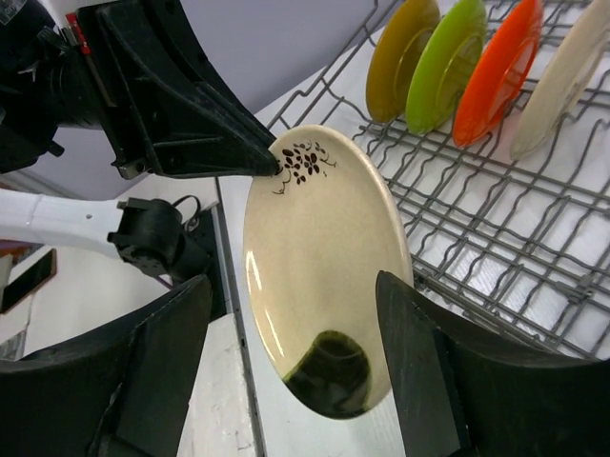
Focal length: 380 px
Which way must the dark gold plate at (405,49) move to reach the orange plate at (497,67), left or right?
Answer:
right
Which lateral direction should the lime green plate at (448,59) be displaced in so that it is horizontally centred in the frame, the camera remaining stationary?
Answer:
left
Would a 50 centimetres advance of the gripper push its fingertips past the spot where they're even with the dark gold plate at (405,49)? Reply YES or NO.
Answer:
YES
